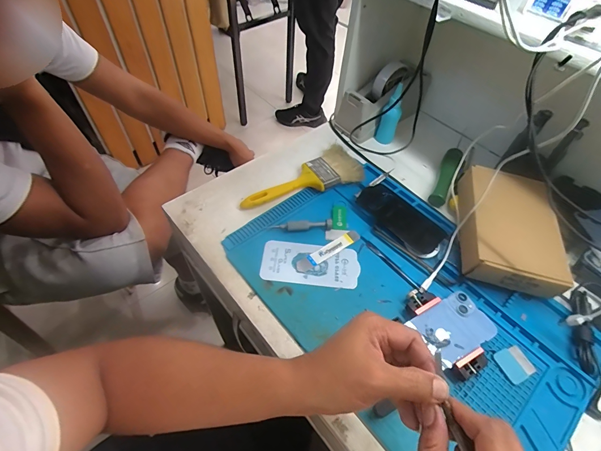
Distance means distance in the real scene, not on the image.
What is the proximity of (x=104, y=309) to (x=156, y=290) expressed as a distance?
20.3 centimetres

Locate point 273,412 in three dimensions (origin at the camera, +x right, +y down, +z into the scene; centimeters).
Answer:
(-2.6, 18.1, 31.3)

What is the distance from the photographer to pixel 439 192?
1.884 ft

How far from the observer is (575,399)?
395 millimetres

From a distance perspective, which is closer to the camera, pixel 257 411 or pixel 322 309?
pixel 257 411

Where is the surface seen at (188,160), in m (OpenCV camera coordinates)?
(-0.294, -0.170, 0.847)

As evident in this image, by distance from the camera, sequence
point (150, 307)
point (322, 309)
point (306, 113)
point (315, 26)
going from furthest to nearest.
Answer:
point (306, 113), point (315, 26), point (150, 307), point (322, 309)

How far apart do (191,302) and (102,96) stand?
0.727 metres

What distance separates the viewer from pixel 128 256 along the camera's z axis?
0.594m

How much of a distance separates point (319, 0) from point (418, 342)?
56.72 inches

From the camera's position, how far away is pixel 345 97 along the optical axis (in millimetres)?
635

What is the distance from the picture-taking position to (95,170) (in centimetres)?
56.2

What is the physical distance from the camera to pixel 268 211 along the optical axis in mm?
549

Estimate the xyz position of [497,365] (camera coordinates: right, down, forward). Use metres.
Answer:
(0.254, 0.180, 0.417)

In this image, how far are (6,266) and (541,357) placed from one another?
92.0cm

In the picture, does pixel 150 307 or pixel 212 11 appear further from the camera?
pixel 212 11

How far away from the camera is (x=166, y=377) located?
31.2 cm

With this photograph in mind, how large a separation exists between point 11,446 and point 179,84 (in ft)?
4.578

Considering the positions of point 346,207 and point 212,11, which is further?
point 212,11

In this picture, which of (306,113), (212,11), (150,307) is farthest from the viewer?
(212,11)

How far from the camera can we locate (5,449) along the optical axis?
224 mm

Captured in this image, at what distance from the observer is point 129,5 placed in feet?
3.552

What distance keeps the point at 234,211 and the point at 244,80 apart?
1.308 metres
